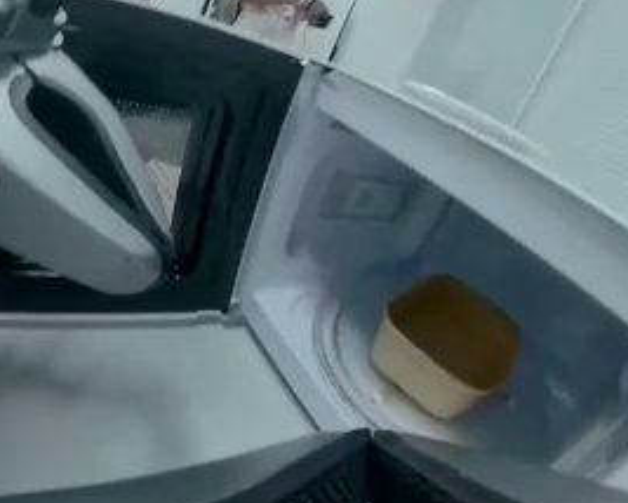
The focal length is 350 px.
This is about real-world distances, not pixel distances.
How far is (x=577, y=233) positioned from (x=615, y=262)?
0.019 meters

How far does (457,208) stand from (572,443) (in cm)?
31.5

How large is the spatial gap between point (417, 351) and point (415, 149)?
0.152 meters

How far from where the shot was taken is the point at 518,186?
0.137 meters

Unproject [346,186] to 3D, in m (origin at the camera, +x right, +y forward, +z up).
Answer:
(0.032, 0.353, 0.065)

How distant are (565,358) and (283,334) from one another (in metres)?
0.301

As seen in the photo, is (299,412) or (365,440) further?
(299,412)

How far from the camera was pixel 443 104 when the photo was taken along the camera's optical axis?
9.50 inches

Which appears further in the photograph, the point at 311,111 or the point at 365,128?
the point at 311,111

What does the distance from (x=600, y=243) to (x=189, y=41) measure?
250 mm

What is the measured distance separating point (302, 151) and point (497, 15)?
1.992 meters

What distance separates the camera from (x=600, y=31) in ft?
2.690

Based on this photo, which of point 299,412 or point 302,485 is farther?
point 299,412

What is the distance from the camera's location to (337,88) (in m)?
0.231

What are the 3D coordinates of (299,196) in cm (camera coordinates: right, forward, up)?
(-1.2, 29.9, 4.7)

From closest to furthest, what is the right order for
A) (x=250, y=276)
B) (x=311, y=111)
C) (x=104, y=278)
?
(x=104, y=278)
(x=311, y=111)
(x=250, y=276)

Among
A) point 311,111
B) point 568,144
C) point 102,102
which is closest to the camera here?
point 102,102

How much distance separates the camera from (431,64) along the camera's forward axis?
2278 millimetres

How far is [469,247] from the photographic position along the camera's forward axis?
0.436m

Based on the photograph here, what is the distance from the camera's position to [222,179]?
272mm

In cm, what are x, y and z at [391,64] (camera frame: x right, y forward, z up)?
(64.1, 285.0, 165.9)

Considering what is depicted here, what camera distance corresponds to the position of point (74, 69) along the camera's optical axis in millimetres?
140

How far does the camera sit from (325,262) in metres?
0.379
